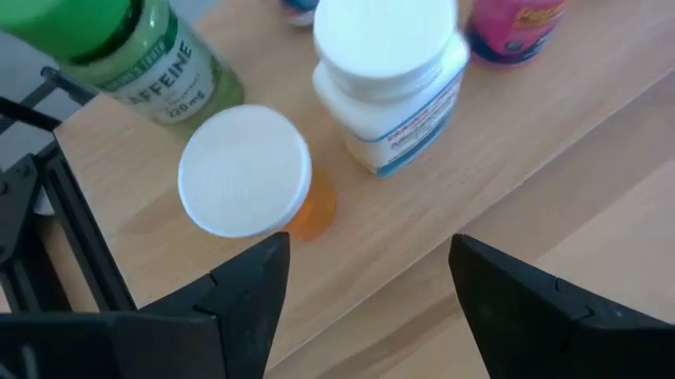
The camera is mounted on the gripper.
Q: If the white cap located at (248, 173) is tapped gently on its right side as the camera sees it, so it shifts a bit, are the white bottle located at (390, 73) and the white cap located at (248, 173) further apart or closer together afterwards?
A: further apart
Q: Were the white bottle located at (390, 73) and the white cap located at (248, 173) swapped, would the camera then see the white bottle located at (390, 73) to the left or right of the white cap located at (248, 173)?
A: left
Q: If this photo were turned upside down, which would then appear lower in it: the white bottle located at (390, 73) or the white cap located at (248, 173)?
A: the white bottle
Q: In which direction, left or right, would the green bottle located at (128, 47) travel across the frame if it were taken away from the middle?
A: left
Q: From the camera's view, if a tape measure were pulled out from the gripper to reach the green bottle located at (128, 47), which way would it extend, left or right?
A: left
